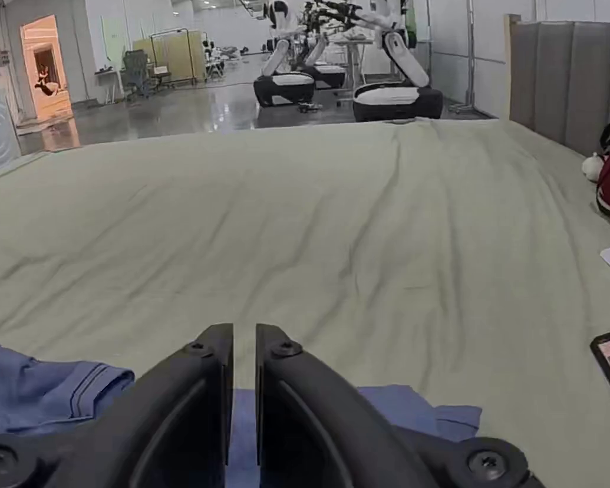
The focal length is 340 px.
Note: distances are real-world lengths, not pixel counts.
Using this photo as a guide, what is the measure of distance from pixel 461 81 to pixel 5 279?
12.668 ft

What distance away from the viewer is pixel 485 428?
0.746 feet

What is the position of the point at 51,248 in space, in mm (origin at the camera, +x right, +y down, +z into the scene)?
(-414, 23, 447)

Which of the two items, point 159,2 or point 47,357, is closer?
point 47,357

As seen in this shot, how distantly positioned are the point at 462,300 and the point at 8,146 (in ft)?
10.720

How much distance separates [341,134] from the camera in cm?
94.0

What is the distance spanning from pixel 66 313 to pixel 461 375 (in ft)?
1.390

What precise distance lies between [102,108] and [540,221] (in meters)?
7.240

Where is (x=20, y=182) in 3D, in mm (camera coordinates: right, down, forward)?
(-850, -155, 746)

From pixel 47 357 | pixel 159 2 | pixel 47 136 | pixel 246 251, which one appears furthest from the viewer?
pixel 159 2

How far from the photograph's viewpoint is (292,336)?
0.321 meters

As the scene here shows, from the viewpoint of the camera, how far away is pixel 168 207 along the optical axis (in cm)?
56.8

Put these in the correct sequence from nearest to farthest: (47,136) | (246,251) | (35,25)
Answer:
(246,251) < (47,136) < (35,25)

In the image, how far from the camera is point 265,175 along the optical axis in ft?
2.243

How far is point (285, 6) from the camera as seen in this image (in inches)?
119.09

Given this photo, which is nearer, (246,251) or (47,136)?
(246,251)

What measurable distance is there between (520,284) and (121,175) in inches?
33.04

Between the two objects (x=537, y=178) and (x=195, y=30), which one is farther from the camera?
(x=195, y=30)

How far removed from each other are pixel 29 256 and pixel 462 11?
3.804 meters

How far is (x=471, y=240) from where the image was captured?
443 mm

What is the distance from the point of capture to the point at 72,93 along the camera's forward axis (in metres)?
5.413

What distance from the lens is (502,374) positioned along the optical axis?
10.51 inches

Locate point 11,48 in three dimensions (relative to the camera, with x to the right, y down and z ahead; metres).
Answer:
(-6.522, -4.232, 4.541)
